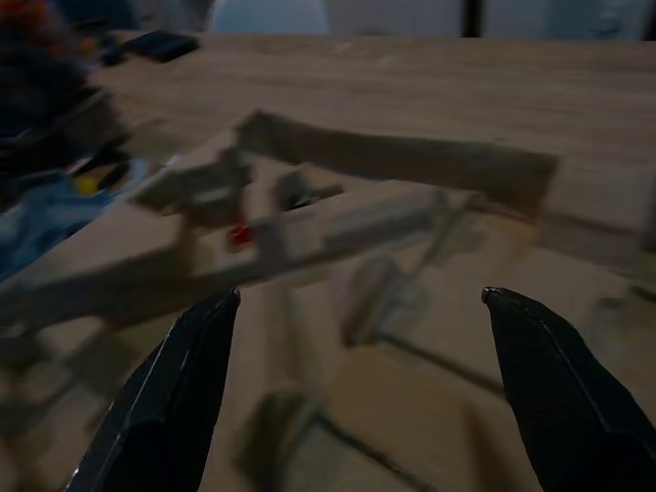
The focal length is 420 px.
closest to lens, the surface at (239, 212) or the surface at (206, 291):
The surface at (206, 291).
the surface at (75, 207)/the surface at (609, 191) closer to camera:
The surface at (609, 191).
line length the surface at (75, 207) to the surface at (239, 212):
0.141 m.
sensor-to-surface at (269, 228) distance:
0.216 m.
depth at the surface at (99, 449):
0.062 m.
distance from the surface at (269, 228) to the surface at (206, 291):
0.052 m.
